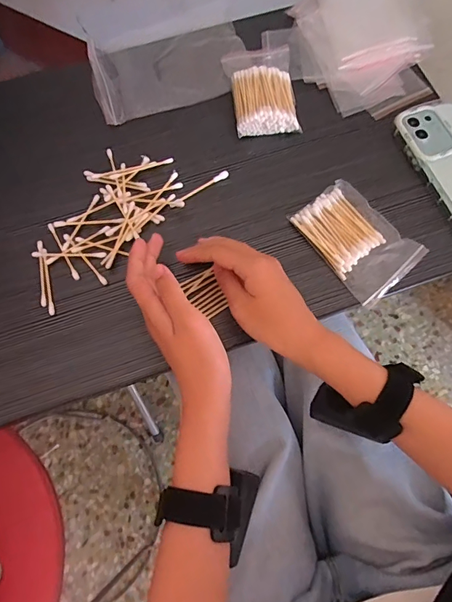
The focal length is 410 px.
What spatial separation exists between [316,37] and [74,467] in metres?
0.821

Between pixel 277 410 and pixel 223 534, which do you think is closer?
pixel 223 534

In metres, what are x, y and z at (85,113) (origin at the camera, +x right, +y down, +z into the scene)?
(-0.181, -0.243, 0.536)

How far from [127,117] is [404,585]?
0.533 meters

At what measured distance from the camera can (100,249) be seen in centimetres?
41.0

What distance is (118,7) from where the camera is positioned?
32.78 inches

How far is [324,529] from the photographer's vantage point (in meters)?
0.423

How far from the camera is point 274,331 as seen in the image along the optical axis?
326 millimetres

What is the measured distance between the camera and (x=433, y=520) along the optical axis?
1.221 ft

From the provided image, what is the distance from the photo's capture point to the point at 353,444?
389mm

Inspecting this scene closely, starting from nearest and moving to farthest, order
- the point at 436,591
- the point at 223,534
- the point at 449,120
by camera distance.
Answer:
the point at 223,534, the point at 436,591, the point at 449,120

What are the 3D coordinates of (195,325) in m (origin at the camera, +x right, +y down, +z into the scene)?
(-0.023, 0.018, 0.311)

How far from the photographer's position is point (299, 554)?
384 mm

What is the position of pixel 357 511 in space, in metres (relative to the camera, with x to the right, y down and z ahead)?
(0.124, 0.199, 0.391)

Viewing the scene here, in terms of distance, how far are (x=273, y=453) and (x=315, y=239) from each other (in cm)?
20.7

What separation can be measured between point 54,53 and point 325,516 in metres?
1.142

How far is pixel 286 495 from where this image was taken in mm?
389

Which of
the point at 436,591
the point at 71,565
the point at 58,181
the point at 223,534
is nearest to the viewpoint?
the point at 223,534

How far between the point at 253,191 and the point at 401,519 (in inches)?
13.47

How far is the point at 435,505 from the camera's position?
38.2cm

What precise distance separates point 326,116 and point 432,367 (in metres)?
0.624

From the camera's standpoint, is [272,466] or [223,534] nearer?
[223,534]

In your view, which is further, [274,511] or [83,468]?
[83,468]
